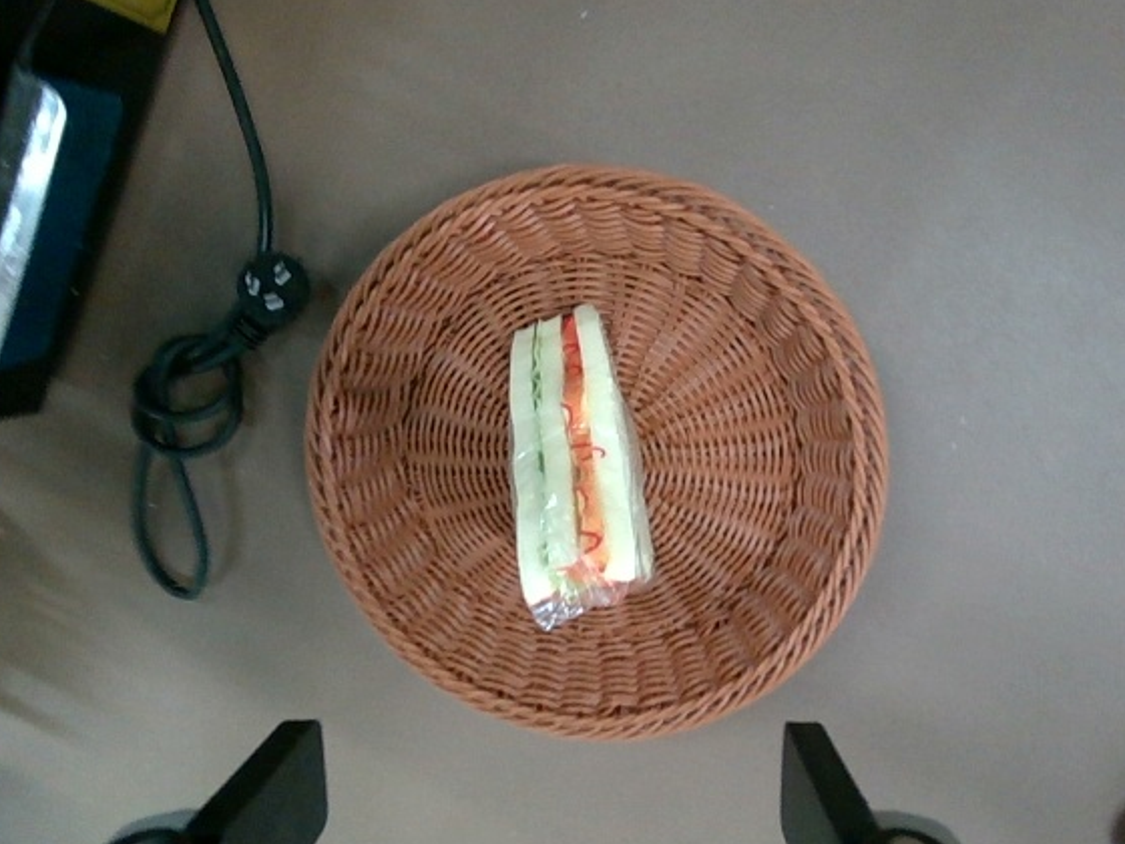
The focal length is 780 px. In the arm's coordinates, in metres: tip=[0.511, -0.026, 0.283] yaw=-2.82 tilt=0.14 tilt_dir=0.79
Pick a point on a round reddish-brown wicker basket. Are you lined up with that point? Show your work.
Round reddish-brown wicker basket: pixel (772, 629)
Going straight down, the gripper lands at: (643, 496)
Offset right in the picture ≈ 0.065 m
Offset up in the picture ≈ -0.080 m
Picture right, in the arm's axes = (cos(yaw), sin(yaw)) = (cos(-2.82), sin(-2.82)) = (-0.949, -0.316)
Picture up, in the arm's axes = (-sin(yaw), cos(yaw)) = (0.316, -0.949)
Move = offset right * picture right + offset up * picture up = 0.065 * (-0.949, -0.316) + (-0.080) * (0.316, -0.949) = (-0.087, 0.055) m
Goal = tip + move = (0.511, -0.026) + (-0.087, 0.055) = (0.424, 0.029) m
Length of the move = sqrt((-0.087)^2 + 0.055^2) = 0.103 m
Lined up (within 0.02 m)? 0.103 >= 0.02, so no
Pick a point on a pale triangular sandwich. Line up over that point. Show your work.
Pale triangular sandwich: pixel (579, 469)
Going straight down, the gripper lands at: (643, 496)
Offset right in the picture ≈ -0.026 m
Offset up in the picture ≈ 0.016 m
Picture right, in the arm's axes = (cos(yaw), sin(yaw)) = (cos(-2.82), sin(-2.82)) = (-0.949, -0.316)
Picture up, in the arm's axes = (-sin(yaw), cos(yaw)) = (0.316, -0.949)
Move = offset right * picture right + offset up * picture up = -0.026 * (-0.949, -0.316) + 0.016 * (0.316, -0.949) = (0.030, -0.007) m
Goal = tip + move = (0.511, -0.026) + (0.030, -0.007) = (0.541, -0.033) m
Length of the move = sqrt(0.030^2 + (-0.007)^2) = 0.031 m
Lined up before moving (within 0.02 m)? 0.031 >= 0.02, so no
